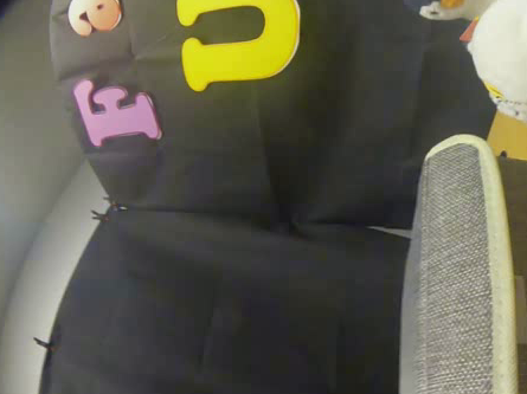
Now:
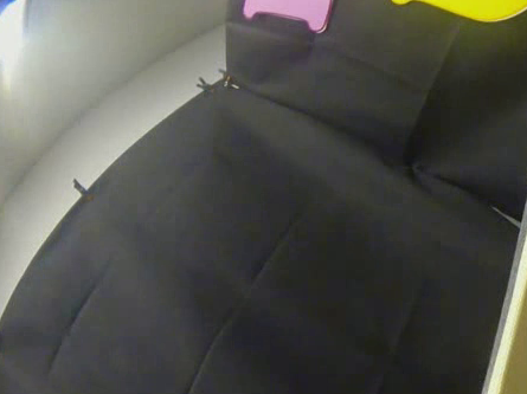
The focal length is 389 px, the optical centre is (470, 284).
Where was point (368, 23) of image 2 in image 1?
[188, 115]
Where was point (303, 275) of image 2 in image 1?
[236, 347]
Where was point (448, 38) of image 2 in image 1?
[252, 102]
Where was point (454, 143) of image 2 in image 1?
[310, 188]
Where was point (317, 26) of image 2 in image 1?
[154, 133]
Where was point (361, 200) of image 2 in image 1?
[258, 267]
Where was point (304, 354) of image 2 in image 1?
out of view
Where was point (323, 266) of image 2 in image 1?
[249, 334]
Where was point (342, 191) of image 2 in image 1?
[240, 265]
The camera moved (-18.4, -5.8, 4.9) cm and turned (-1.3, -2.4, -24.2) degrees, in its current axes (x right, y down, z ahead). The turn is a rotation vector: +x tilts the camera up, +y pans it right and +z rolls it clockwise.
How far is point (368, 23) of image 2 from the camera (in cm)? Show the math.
Same point in image 1: (188, 115)
Lens distortion: too large to triangulate
Depth by eye ~ 65.1 cm
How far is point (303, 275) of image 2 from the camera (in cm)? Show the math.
Same point in image 1: (236, 347)
Lens distortion: too large to triangulate
Depth by eye ~ 74.9 cm
